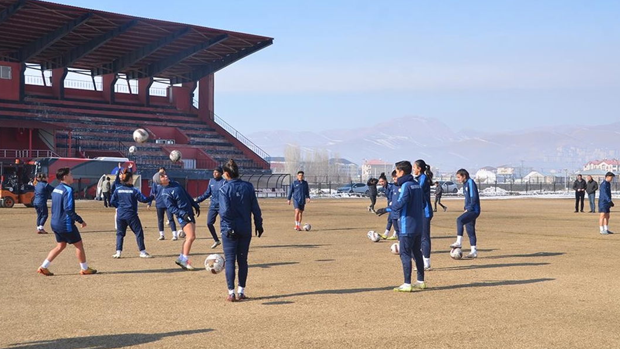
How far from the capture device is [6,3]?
164 feet

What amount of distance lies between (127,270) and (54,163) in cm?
3376

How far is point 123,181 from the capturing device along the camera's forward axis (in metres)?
15.3

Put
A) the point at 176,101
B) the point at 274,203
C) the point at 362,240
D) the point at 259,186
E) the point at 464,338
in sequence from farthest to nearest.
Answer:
the point at 176,101, the point at 259,186, the point at 274,203, the point at 362,240, the point at 464,338

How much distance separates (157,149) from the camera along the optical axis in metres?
60.5

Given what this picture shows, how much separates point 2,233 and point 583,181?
28319 millimetres

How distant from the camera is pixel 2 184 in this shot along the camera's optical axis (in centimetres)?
3840

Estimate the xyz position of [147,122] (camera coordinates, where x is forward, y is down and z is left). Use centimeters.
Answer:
(6480, -480, 1503)

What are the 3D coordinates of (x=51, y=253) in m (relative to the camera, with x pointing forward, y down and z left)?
(12.76, 1.43, 4.70)

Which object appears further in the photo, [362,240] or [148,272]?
[362,240]

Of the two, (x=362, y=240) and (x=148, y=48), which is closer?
(x=362, y=240)

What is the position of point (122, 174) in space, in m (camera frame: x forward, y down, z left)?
(15.44, 0.01, 4.13)

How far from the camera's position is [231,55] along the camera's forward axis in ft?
219

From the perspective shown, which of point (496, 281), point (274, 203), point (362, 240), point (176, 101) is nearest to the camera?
point (496, 281)

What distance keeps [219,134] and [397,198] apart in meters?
58.9

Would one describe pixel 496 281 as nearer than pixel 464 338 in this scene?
No

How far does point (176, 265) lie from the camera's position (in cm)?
1423

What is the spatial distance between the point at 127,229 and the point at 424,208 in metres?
12.9

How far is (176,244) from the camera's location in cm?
1851

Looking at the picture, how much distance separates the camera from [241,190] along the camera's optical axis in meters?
10.1

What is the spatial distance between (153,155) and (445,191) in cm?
3328

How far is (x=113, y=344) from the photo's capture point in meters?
7.82

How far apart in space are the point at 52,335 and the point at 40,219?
48.3ft
